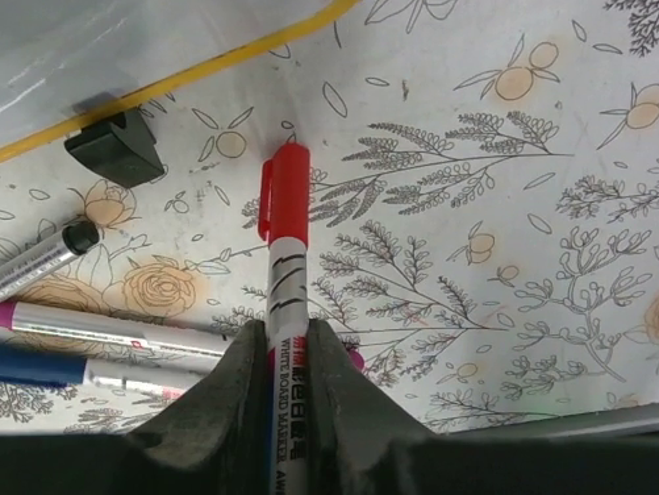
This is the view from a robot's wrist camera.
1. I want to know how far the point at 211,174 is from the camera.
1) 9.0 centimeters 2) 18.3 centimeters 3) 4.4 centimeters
2)
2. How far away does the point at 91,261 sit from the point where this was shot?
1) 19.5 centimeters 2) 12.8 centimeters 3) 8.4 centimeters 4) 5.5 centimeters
1)
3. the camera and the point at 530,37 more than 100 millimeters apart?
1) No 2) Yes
2)
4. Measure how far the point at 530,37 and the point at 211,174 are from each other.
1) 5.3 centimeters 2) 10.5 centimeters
2)
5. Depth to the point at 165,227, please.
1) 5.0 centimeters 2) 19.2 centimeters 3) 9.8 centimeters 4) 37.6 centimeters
2)
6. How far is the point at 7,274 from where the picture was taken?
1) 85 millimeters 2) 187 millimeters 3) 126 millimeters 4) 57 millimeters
2)
